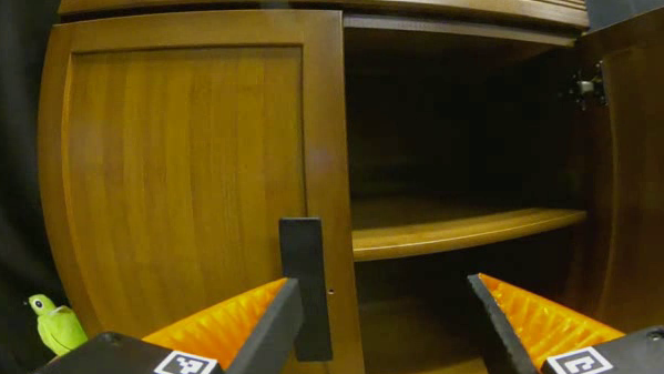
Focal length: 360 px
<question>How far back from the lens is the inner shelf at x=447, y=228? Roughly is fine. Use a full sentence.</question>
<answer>The scene depth at the inner shelf at x=447, y=228 is 360 mm.</answer>
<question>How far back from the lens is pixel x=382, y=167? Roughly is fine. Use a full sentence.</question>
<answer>The scene depth at pixel x=382, y=167 is 668 mm.</answer>
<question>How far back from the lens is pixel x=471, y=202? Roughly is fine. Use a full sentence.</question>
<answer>The scene depth at pixel x=471, y=202 is 491 mm.</answer>
